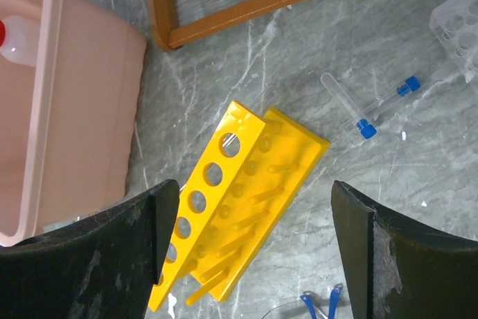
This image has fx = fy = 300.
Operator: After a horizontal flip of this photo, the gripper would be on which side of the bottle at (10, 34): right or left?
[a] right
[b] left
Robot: [b] left
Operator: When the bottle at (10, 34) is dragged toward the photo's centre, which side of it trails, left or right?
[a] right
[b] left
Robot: [b] left
